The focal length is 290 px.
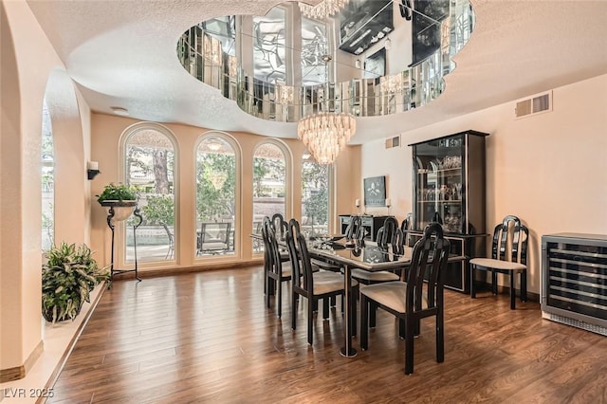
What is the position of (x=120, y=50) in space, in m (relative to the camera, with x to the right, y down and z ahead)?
(-1.74, -1.44, 2.76)

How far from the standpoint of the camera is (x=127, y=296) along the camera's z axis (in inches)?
159

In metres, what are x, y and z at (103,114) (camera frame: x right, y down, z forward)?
(-3.32, -1.46, 4.83)

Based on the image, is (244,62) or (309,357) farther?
(244,62)

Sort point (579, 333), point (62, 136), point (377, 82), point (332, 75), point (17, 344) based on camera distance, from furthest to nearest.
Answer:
point (332, 75) → point (377, 82) → point (62, 136) → point (579, 333) → point (17, 344)

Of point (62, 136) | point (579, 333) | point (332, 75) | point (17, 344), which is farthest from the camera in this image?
point (332, 75)

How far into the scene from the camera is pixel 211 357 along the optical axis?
2.43m

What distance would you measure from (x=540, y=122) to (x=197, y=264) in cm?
590

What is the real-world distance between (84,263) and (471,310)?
4.46m

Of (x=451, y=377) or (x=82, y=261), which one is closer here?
(x=451, y=377)

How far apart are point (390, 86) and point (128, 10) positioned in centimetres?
362

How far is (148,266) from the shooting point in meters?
5.25

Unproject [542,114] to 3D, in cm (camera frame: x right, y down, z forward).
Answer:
(309, -114, 376)

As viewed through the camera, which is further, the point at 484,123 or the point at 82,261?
the point at 484,123

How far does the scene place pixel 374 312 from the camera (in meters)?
3.10

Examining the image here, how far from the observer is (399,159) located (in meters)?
5.92

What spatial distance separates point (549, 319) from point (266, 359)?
315 centimetres

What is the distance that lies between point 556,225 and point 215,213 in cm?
547

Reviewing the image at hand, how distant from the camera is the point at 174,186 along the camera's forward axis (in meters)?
5.53

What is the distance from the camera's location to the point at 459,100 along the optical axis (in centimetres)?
402

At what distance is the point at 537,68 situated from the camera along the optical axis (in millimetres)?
3104

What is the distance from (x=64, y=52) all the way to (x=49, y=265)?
82.4 inches

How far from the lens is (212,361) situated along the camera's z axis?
7.73 ft
